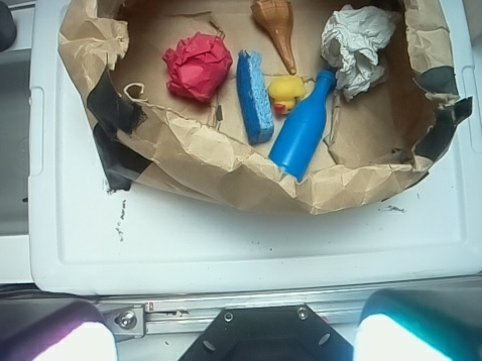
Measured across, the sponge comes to 24 millimetres.
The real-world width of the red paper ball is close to 54 millimetres.
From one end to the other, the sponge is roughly 77 millimetres.
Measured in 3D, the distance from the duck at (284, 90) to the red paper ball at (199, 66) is 74 millimetres.
